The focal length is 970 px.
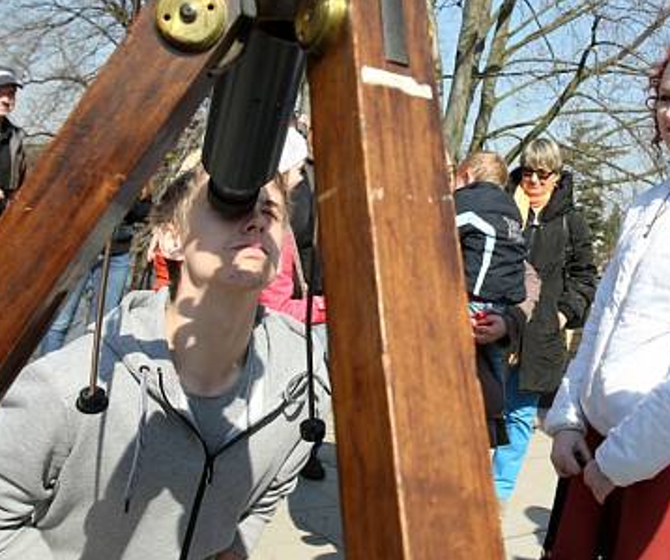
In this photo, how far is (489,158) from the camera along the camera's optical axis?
5.09 metres

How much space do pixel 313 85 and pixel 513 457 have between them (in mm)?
4589

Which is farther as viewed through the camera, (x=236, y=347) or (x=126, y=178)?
(x=236, y=347)

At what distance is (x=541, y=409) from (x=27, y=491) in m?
6.62

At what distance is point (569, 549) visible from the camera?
2476 millimetres

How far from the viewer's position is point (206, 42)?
33.7 inches

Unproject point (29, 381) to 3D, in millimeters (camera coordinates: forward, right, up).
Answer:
(1862, -544, -177)

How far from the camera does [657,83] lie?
2.57 meters

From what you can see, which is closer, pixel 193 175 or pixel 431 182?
pixel 431 182

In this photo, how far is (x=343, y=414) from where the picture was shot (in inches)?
28.3

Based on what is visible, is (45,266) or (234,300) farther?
(234,300)

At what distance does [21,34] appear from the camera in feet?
48.5

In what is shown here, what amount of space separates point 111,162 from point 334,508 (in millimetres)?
4496

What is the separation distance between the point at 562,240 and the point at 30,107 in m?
12.0

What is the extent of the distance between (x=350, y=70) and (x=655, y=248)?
1827 millimetres

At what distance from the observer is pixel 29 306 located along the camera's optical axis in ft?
2.83

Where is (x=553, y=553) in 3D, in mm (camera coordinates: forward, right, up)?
(2502, 559, -696)

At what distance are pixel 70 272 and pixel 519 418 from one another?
472 cm

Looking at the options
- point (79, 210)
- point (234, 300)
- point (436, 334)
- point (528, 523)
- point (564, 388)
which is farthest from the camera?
point (528, 523)

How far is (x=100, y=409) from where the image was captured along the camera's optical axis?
159cm

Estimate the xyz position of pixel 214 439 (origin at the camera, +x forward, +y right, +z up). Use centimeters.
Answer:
(199, -23, -31)

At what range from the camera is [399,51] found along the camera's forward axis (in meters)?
0.78

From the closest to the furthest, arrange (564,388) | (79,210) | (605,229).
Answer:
(79,210) < (564,388) < (605,229)
